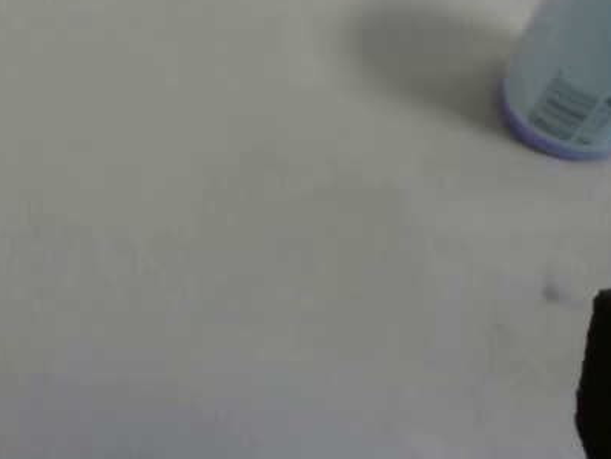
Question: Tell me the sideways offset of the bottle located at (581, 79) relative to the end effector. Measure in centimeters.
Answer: 16.9 centimeters right.

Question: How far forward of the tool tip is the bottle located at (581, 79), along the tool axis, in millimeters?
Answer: 268 millimeters.

